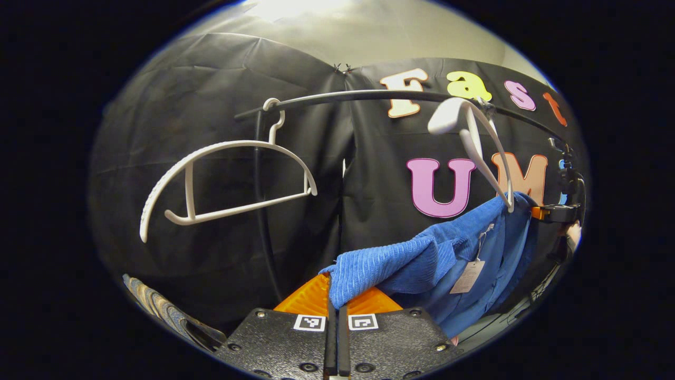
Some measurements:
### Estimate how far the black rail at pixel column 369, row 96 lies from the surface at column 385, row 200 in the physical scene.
Around 65.6 centimeters, point to point.

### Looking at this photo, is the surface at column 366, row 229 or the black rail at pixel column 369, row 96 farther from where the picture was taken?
The surface at column 366, row 229 is further away.

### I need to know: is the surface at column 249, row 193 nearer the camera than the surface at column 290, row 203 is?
yes

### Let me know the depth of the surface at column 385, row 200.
Close to 79.1 centimeters.

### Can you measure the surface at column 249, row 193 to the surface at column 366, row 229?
Roughly 61.7 centimeters.

